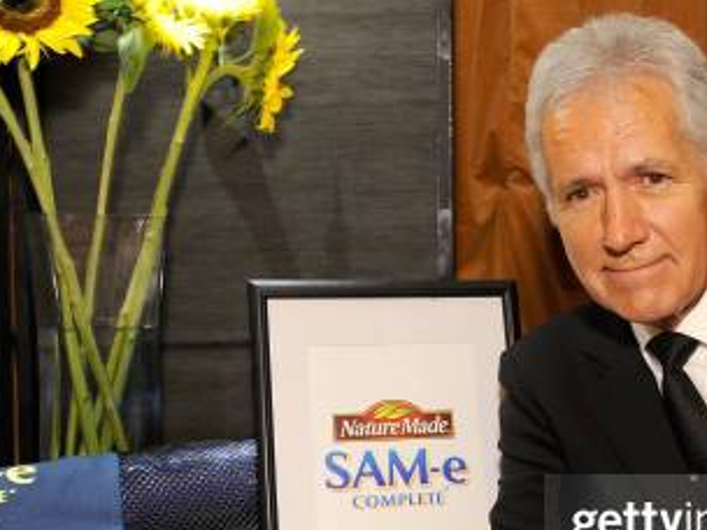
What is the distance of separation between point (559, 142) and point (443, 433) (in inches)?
19.9

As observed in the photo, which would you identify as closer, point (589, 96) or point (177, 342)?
point (589, 96)

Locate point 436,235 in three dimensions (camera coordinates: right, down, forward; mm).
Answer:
(141, -48, 1933)

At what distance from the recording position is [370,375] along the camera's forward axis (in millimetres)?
1578

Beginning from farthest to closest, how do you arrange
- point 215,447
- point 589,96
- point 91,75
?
1. point 91,75
2. point 215,447
3. point 589,96

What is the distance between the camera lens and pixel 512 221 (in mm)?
1985

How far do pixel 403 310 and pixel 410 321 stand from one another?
0.06 ft

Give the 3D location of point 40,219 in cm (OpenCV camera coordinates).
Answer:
(-42, -6, 157)

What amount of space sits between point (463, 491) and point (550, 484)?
30cm

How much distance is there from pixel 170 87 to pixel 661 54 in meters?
0.93

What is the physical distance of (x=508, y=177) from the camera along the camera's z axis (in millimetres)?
1988

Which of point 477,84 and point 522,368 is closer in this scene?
point 522,368

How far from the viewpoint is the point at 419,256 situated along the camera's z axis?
193cm

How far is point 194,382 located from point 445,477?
55 cm

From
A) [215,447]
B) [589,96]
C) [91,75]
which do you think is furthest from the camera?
[91,75]

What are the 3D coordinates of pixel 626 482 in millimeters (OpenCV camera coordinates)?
(302, 239, 1226)

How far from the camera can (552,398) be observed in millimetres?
1286

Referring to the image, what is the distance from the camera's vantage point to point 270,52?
5.53 feet

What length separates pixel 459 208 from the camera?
78.3 inches

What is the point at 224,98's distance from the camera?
1893 mm

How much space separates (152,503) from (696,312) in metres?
0.67

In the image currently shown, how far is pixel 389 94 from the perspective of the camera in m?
1.93

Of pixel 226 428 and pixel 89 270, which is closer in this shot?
pixel 89 270
